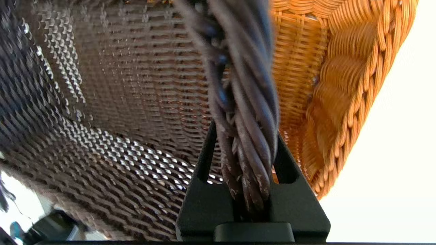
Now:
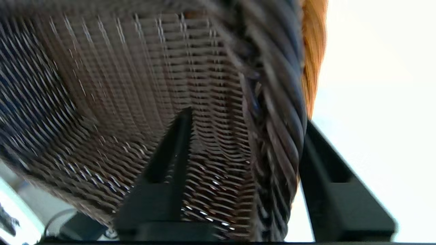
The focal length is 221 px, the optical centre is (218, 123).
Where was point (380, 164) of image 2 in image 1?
[426, 174]
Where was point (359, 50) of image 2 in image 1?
[427, 55]
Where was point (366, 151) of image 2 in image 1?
[413, 159]
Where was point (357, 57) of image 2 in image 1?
[423, 61]
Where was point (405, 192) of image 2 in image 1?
out of view
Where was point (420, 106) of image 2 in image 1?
out of view
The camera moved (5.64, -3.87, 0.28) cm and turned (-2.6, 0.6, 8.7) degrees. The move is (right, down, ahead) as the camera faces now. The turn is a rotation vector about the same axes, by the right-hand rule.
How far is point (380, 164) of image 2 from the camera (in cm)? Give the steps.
Same point in image 1: (426, 174)
Lens distortion: small
Without the rotation = (426, 174) rotated by (2.6, -0.6, -8.7) degrees = (425, 132)
Shift in x = 425 − 380 = 45 px
Pixels from centre = 425 − 218 = 207 px
Depth = (focal length × move right − pixels from centre × move ahead) / shift = (221 × 5.64 − 207 × 0.28) / 45 = (1246.44 − 57.96) / 45 = 1188.48 / 45 = 26.4 cm
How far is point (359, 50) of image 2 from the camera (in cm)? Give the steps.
Same point in image 1: (427, 55)
Lens distortion: small
Without the rotation = (427, 55) rotated by (2.6, -0.6, -8.7) degrees = (413, 13)
Shift in x = 413 − 359 = 54 px
Pixels from centre = 413 − 218 = 195 px
Depth = (focal length × move right − pixels from centre × move ahead) / shift = (221 × 5.64 − 195 × 0.28) / 54 = (1246.44 − 54.6) / 54 = 1191.84 / 54 = 22.1 cm
